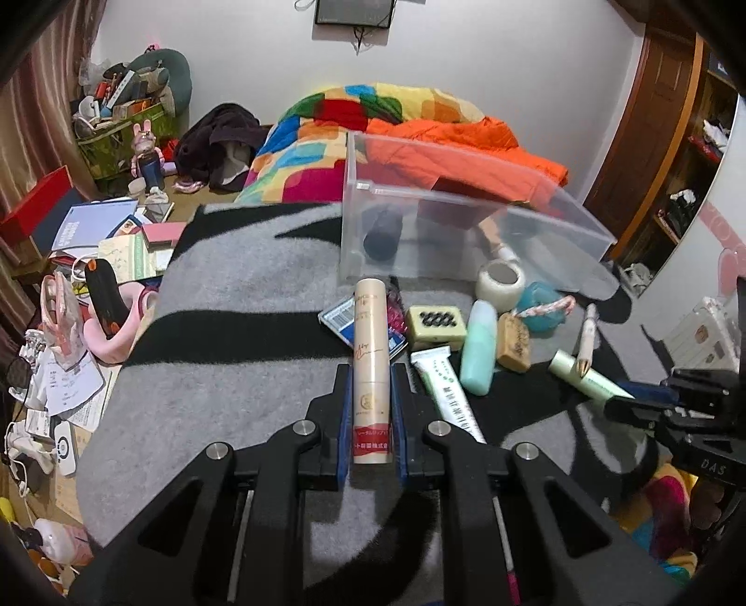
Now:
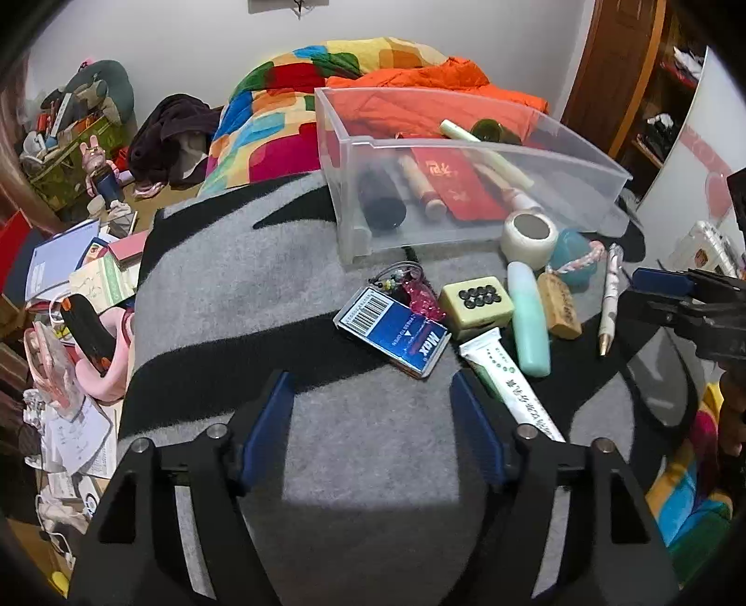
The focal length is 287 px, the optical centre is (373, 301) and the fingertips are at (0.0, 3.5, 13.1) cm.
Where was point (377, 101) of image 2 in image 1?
[408, 150]
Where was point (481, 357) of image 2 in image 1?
[427, 365]
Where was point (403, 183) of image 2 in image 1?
[402, 225]
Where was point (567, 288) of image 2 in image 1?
[526, 330]
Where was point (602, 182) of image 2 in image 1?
[590, 246]
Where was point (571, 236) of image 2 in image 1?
[543, 288]
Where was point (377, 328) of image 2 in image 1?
[349, 327]
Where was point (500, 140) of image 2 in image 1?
[505, 201]
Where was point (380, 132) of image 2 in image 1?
[406, 179]
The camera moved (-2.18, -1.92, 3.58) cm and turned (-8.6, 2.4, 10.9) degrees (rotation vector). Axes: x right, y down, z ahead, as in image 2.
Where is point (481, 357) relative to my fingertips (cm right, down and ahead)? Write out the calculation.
In image 1: (427, 365)
Lens distortion: too large to triangulate
Estimated depth: about 12.3 cm
Right of the camera: about 5.0 cm
Down from the camera: about 2.6 cm
Offset = (right, down, depth) - fingertips = (5.0, 2.6, 12.3) - (0.0, 3.5, 13.1) = (5.0, -0.9, -0.8) cm
Between the fingers? maybe
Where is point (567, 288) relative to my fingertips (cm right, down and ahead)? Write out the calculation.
In image 1: (526, 330)
Lens distortion: too large to triangulate
Estimated depth: about 15.1 cm
Right of the camera: about 12.2 cm
Down from the camera: about -0.8 cm
Offset = (right, down, depth) - fingertips = (12.2, -0.8, 15.1) - (0.0, 3.5, 13.1) = (12.2, -4.3, 2.0) cm
Between the fingers? no
